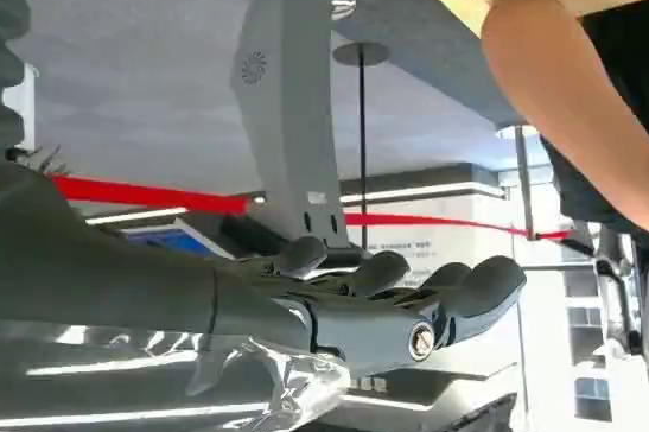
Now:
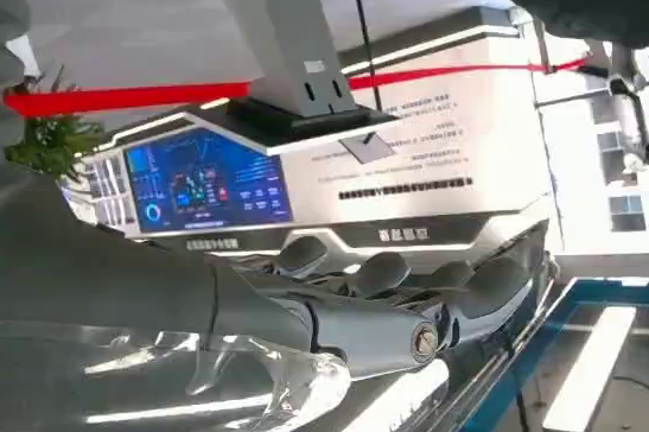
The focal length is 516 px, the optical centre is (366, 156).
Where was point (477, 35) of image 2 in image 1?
[465, 189]
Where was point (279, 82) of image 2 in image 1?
[279, 207]
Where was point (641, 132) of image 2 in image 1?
[623, 318]
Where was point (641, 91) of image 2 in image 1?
[626, 277]
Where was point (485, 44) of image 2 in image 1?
[471, 200]
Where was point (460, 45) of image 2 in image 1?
[448, 197]
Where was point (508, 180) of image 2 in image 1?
[477, 343]
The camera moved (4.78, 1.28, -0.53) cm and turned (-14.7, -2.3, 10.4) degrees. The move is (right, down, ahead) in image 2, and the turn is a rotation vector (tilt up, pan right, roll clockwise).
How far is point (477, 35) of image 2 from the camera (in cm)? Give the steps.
Same point in image 1: (465, 189)
Lens distortion: small
Corrected for the turn = (465, 189) rotated by (14.7, 2.3, -10.4) degrees = (481, 35)
Disparity in x = 481 - 477 = 4 px, too small to triangulate
Depth: about 541.5 cm
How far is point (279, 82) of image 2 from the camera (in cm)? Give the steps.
Same point in image 1: (279, 207)
Lens distortion: small
Corrected for the turn = (279, 207) rotated by (14.7, 2.3, -10.4) degrees = (298, 88)
Disparity in x = 298 - 279 = 19 px
Pixels from centre = 298 - 366 = -68 px
Depth = (focal length * move right - pixels from centre * move ahead) / disparity = (516 * 4.78 - (-68) * (-0.53)) / 19 = (2466.48 - 36.04) / 19 = 2430.44 / 19 = 127.9 cm
